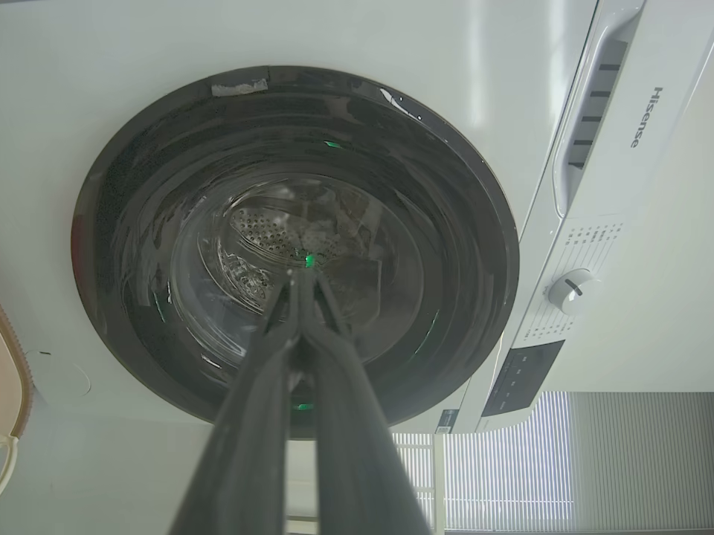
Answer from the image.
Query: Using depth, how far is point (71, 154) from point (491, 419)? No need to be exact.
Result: 70 cm
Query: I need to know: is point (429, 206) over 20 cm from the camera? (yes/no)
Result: Yes
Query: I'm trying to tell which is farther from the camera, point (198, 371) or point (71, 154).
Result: Point (198, 371)
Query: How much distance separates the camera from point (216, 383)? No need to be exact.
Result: 49 cm
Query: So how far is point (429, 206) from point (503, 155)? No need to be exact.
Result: 9 cm
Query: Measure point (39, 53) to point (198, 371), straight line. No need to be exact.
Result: 40 cm
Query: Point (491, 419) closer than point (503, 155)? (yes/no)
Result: No
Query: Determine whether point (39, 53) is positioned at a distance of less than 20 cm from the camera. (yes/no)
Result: No
